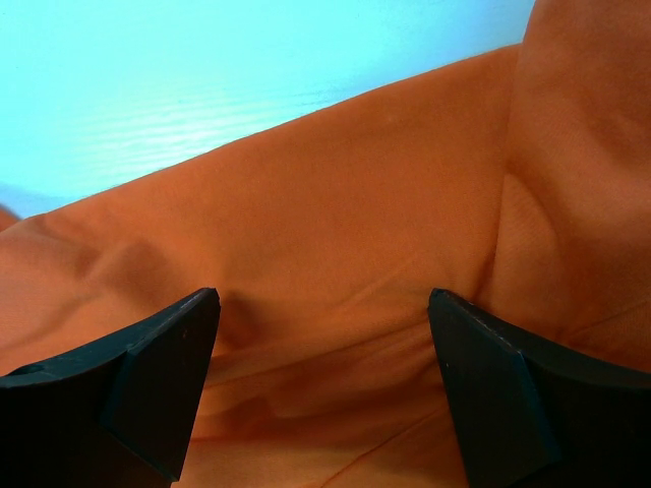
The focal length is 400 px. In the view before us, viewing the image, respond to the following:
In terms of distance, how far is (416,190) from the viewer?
0.141 m

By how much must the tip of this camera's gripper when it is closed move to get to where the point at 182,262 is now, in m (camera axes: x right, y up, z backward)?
(-0.053, 0.013, -0.004)

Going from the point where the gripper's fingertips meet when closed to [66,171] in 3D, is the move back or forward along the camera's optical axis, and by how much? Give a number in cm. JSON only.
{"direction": "forward", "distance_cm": 2.0}

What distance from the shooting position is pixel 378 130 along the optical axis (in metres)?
0.143

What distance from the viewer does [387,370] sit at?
13.9 centimetres

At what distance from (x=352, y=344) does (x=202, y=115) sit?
0.351ft

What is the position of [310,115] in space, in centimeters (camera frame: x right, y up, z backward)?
(-0.4, 4.7, -14.8)

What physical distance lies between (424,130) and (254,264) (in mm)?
77

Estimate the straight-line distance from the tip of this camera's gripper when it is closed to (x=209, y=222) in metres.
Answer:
0.051

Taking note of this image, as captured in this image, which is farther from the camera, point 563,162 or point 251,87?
point 251,87

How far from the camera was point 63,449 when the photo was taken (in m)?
0.065

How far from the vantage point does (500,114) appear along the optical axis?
137 mm

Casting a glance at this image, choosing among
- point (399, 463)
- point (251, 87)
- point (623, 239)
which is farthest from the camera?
point (251, 87)

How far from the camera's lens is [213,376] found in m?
0.146

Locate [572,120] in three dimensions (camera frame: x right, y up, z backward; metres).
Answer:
(0.079, 0.038, -0.125)

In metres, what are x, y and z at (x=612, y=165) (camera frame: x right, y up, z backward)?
(0.088, 0.023, -0.120)

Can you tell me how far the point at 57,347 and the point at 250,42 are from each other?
14.2cm

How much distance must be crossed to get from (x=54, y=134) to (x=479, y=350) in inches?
7.23

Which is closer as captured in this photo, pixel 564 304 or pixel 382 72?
pixel 564 304

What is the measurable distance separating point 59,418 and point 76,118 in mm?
146

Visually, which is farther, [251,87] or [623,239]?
[251,87]

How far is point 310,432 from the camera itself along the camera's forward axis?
5.62 inches

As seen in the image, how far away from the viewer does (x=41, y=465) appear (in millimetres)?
62

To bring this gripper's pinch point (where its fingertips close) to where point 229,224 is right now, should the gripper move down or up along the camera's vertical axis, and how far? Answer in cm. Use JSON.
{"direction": "up", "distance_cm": 2.7}

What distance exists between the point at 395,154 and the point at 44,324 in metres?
0.150

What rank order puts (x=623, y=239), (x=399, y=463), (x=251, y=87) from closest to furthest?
(x=623, y=239)
(x=399, y=463)
(x=251, y=87)

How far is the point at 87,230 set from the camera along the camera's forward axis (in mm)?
158
